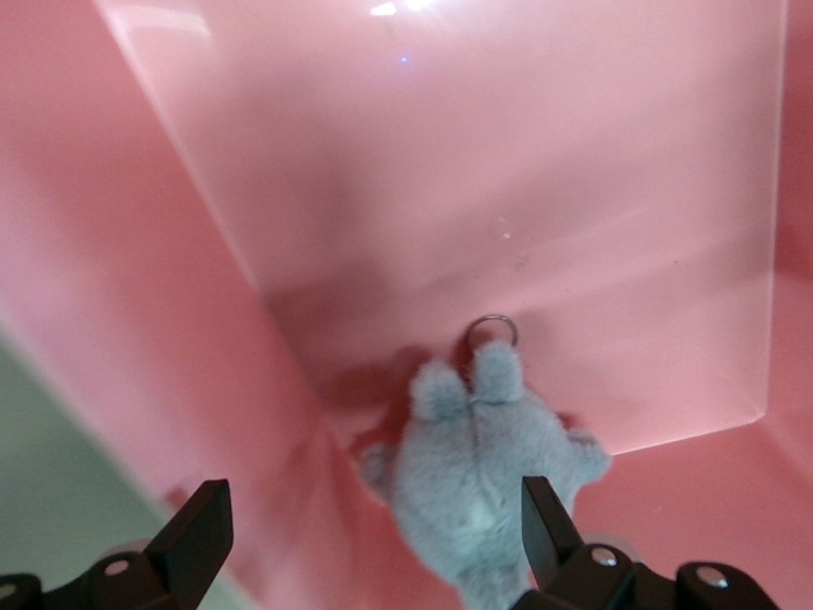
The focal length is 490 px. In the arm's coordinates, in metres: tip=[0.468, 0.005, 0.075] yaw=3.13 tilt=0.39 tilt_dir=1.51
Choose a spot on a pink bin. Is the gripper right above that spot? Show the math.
Pink bin: pixel (267, 202)
Where the gripper would land: (387, 351)
Offset right in the picture ≈ -0.047 m
Offset up in the picture ≈ 0.072 m
Picture right, in the arm's axes = (cos(yaw), sin(yaw)) = (cos(3.13), sin(3.13)) = (-1.000, 0.012)
Picture up, in the arm's axes = (-sin(yaw), cos(yaw)) = (-0.012, -1.000)
Move = offset right * picture right + offset up * picture up = -0.047 * (-1.000, 0.012) + 0.072 * (-0.012, -1.000) = (0.046, -0.073) m
New position = tip + move = (0.468, 0.005) + (0.046, -0.073) = (0.514, -0.068) m
Length of the move = sqrt(0.046^2 + (-0.073)^2) = 0.086 m
Lined up (within 0.02 m)? 0.086 >= 0.02, so no
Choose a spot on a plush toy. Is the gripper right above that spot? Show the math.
Plush toy: pixel (450, 483)
Where the gripper would land: (387, 351)
Offset right in the picture ≈ 0.027 m
Offset up in the picture ≈ -0.026 m
Picture right, in the arm's axes = (cos(yaw), sin(yaw)) = (cos(3.13), sin(3.13)) = (-1.000, 0.012)
Picture up, in the arm's axes = (-sin(yaw), cos(yaw)) = (-0.012, -1.000)
Move = offset right * picture right + offset up * picture up = 0.027 * (-1.000, 0.012) + (-0.026) * (-0.012, -1.000) = (-0.027, 0.026) m
New position = tip + move = (0.468, 0.005) + (-0.027, 0.026) = (0.441, 0.031) m
Length of the move = sqrt((-0.027)^2 + 0.026^2) = 0.037 m
Lined up (within 0.02 m)? 0.037 >= 0.02, so no
